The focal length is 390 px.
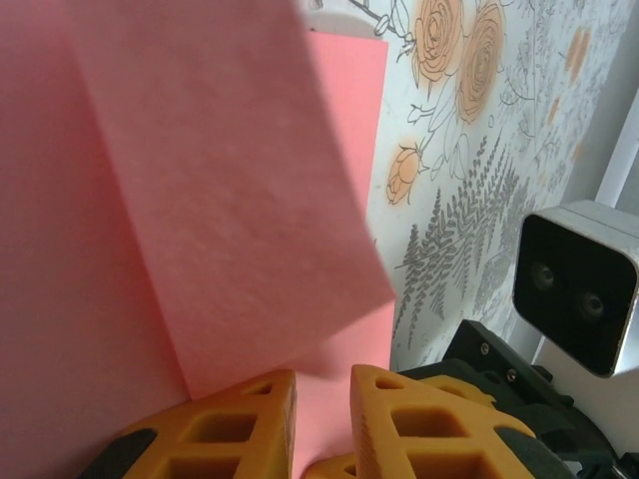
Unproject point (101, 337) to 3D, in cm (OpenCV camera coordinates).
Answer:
(-3.1, 1.4, 5.6)

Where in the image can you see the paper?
(200, 200)

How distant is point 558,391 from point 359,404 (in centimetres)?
11.0

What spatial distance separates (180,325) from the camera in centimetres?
6.6

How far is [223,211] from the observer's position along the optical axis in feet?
0.203

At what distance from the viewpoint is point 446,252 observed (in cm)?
17.8

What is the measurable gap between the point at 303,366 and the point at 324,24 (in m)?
0.075

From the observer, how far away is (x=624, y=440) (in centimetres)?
12.3

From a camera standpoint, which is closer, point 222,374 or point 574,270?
point 222,374

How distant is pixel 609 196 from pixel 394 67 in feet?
2.082

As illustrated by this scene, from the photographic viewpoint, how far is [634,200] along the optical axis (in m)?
0.557

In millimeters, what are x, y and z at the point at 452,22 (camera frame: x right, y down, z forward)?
(39, -61, 110)

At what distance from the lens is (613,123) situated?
555 mm

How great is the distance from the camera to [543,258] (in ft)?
0.410

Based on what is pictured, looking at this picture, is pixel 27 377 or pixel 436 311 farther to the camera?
pixel 436 311

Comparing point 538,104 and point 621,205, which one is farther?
point 621,205

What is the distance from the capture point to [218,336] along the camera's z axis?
72mm
